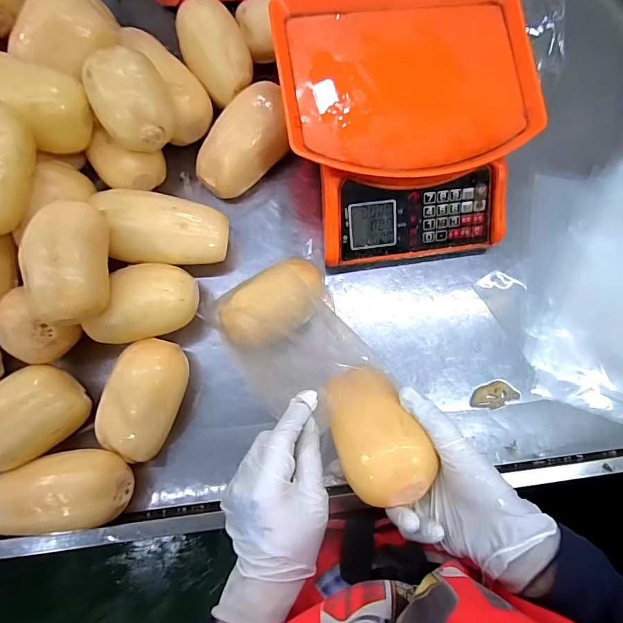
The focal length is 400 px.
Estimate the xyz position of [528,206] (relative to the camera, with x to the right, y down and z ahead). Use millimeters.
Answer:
(305, -144, 549)

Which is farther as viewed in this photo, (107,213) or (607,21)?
(607,21)

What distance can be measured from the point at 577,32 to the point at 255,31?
456mm

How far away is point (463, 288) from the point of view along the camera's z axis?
537 mm

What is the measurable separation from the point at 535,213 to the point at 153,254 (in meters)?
0.503

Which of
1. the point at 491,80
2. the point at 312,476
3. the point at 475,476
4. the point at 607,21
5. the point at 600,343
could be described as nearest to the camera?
the point at 475,476

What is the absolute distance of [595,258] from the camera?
530mm

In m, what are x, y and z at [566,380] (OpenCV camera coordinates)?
(0.347, 0.094, 0.504)

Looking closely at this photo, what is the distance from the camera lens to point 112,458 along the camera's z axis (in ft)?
1.482

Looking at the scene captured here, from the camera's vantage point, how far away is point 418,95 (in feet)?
1.512

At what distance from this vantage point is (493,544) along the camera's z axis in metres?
0.259

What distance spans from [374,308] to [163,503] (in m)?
0.359

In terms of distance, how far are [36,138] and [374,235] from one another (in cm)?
36.9

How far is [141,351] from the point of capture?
1.513 ft

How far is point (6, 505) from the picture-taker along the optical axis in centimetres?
43.0

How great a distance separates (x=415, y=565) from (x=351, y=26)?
576mm

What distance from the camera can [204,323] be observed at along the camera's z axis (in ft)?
1.738

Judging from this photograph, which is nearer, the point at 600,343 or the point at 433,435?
the point at 433,435

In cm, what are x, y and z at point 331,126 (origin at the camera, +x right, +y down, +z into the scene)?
(2.4, -19.4, 44.5)

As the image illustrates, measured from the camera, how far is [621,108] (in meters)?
0.566

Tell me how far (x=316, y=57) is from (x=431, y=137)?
0.152 m

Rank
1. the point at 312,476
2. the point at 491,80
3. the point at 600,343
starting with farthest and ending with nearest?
the point at 600,343 → the point at 491,80 → the point at 312,476

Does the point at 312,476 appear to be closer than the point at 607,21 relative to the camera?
Yes
